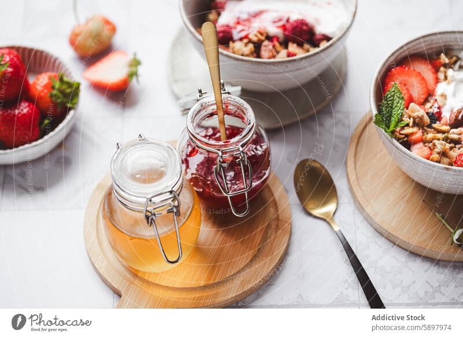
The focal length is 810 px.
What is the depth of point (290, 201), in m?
0.626
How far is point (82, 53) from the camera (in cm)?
70.0
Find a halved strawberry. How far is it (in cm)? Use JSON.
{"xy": [113, 71], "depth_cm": 68.7}
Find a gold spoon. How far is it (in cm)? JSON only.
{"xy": [325, 209], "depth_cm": 62.0}
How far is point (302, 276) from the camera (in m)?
0.603
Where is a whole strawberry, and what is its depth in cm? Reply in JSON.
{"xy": [54, 94], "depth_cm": 64.8}
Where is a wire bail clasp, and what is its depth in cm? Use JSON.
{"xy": [157, 211], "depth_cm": 54.6}
